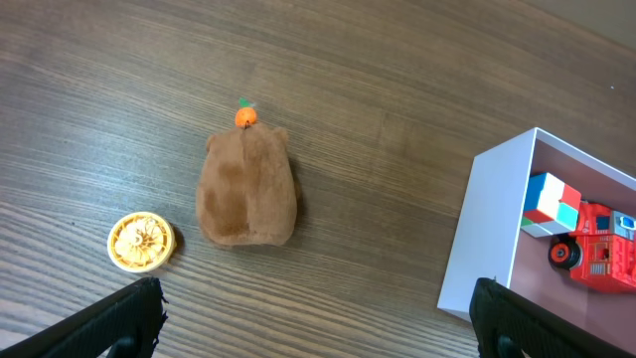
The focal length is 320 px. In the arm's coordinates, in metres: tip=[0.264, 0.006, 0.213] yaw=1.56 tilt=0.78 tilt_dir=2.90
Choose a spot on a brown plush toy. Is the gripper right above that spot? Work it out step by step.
Brown plush toy: at (245, 190)
Where the gripper would land: (265, 282)
Error right in the image ≈ -0.024 m
Error up in the image ≈ 0.070 m
Image right, in the arm's axes = (cos(yaw), sin(yaw)) = (cos(1.56), sin(1.56)) = (0.011, 1.000)
Image up, in the arm's axes = (-sin(yaw), cos(yaw)) = (-1.000, 0.011)
Move = error right × image right + error up × image up = -0.024 × (0.011, 1.000) + 0.070 × (-1.000, 0.011) = (-0.070, -0.023) m
Target = tip + move = (0.264, 0.006) + (-0.070, -0.023) = (0.194, -0.017) m
Distance to move = √((-0.070)² + (-0.023)²) = 0.074 m
Lined up (within 0.02 m)? 0.074 ≥ 0.02, so no
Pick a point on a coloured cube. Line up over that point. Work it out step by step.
Coloured cube: at (553, 199)
Where the gripper would land: (265, 282)
Error right in the image ≈ 0.298 m
Error up in the image ≈ 0.088 m
Image right, in the arm's axes = (cos(yaw), sin(yaw)) = (cos(1.56), sin(1.56)) = (0.011, 1.000)
Image up, in the arm's axes = (-sin(yaw), cos(yaw)) = (-1.000, 0.011)
Move = error right × image right + error up × image up = 0.298 × (0.011, 1.000) + 0.088 × (-1.000, 0.011) = (-0.085, 0.299) m
Target = tip + move = (0.264, 0.006) + (-0.085, 0.299) = (0.179, 0.305) m
Distance to move = √((-0.085)² + 0.299²) = 0.311 m
Already lined up (within 0.02 m)? 0.311 ≥ 0.02, so no
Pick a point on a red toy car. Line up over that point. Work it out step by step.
Red toy car: at (594, 253)
Where the gripper would land: (265, 282)
Error right in the image ≈ 0.342 m
Error up in the image ≈ 0.033 m
Image right, in the arm's axes = (cos(yaw), sin(yaw)) = (cos(1.56), sin(1.56)) = (0.011, 1.000)
Image up, in the arm's axes = (-sin(yaw), cos(yaw)) = (-1.000, 0.011)
Move = error right × image right + error up × image up = 0.342 × (0.011, 1.000) + 0.033 × (-1.000, 0.011) = (-0.029, 0.342) m
Target = tip + move = (0.264, 0.006) + (-0.029, 0.342) = (0.235, 0.348) m
Distance to move = √((-0.029)² + 0.342²) = 0.343 m
Already lined up (within 0.02 m)? 0.343 ≥ 0.02, so no
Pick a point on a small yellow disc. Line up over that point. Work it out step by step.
Small yellow disc: at (142, 244)
Where the gripper would land: (265, 282)
Error right in the image ≈ -0.106 m
Error up in the image ≈ 0.031 m
Image right, in the arm's axes = (cos(yaw), sin(yaw)) = (cos(1.56), sin(1.56)) = (0.011, 1.000)
Image up, in the arm's axes = (-sin(yaw), cos(yaw)) = (-1.000, 0.011)
Move = error right × image right + error up × image up = -0.106 × (0.011, 1.000) + 0.031 × (-1.000, 0.011) = (-0.032, -0.106) m
Target = tip + move = (0.264, 0.006) + (-0.032, -0.106) = (0.232, -0.100) m
Distance to move = √((-0.032)² + (-0.106)²) = 0.111 m
Already lined up (within 0.02 m)? 0.111 ≥ 0.02, so no
